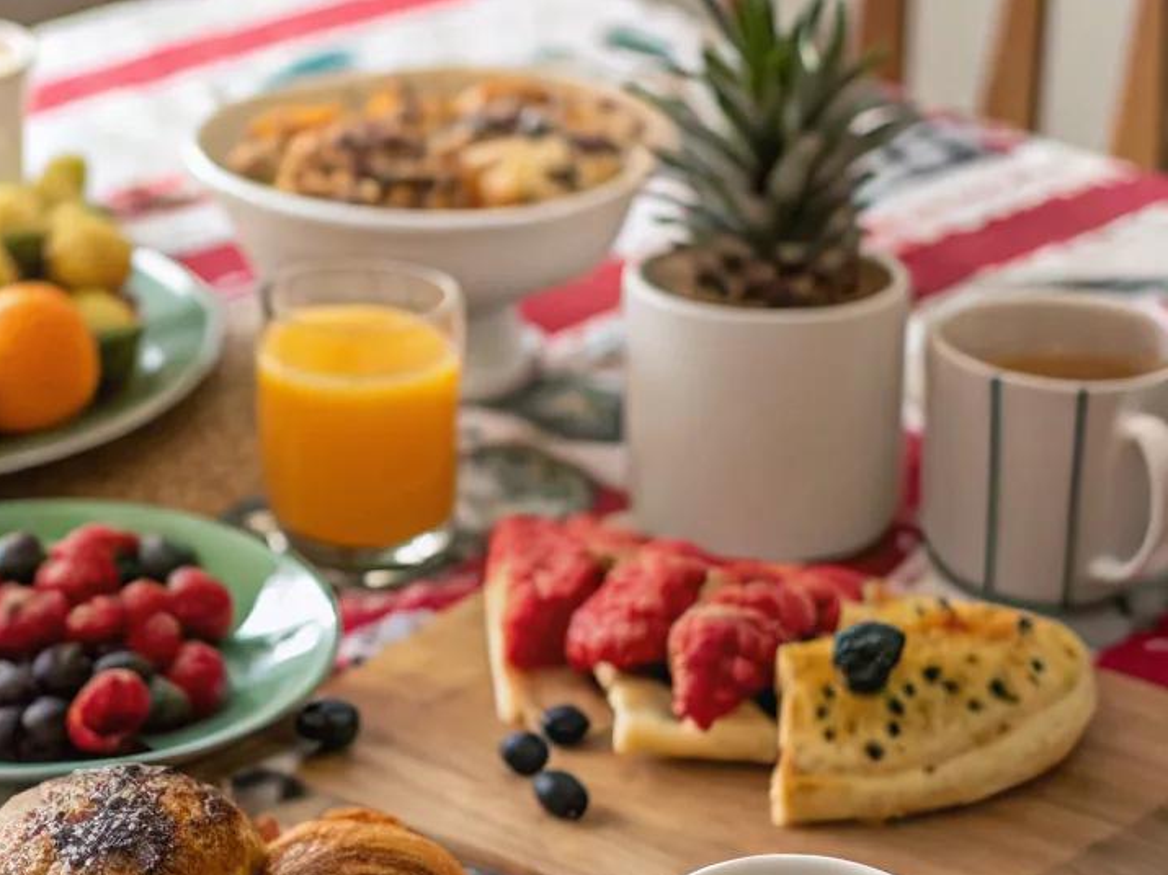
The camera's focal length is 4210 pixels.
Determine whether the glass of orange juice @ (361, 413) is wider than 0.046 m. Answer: Yes
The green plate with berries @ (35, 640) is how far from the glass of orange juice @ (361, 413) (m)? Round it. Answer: 0.2
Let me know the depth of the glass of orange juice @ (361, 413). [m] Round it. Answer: 1.6
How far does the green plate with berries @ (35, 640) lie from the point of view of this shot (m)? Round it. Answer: 1.4
